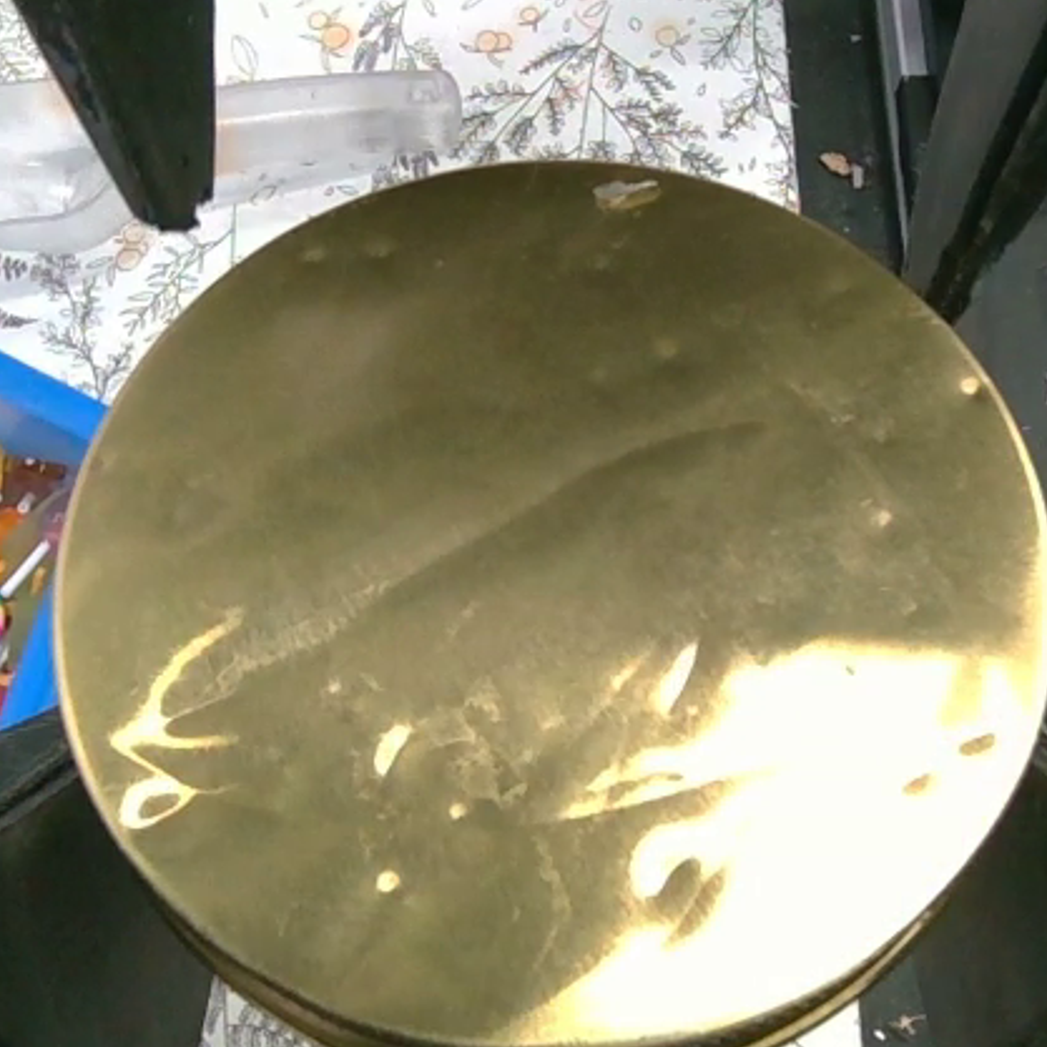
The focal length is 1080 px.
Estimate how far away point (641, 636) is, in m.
0.084
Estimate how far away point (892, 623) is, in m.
0.085
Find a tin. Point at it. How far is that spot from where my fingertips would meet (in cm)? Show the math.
Where the fingertips would meet: at (569, 642), depth ≈ 14.9 cm
Tin: at (558, 623), depth ≈ 8.5 cm
Ahead = object depth - fingertip depth = 8.5 - 14.9 = -6.4 cm
Right of the fingertips ≈ 0.0 cm
Down from the fingertips ≈ -0.9 cm
Straight-line distance = √(ahead² + right² + down²) = √((-6.4)² + 0.0² + (-0.9)²) = 6.5 cm
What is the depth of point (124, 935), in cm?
9.5
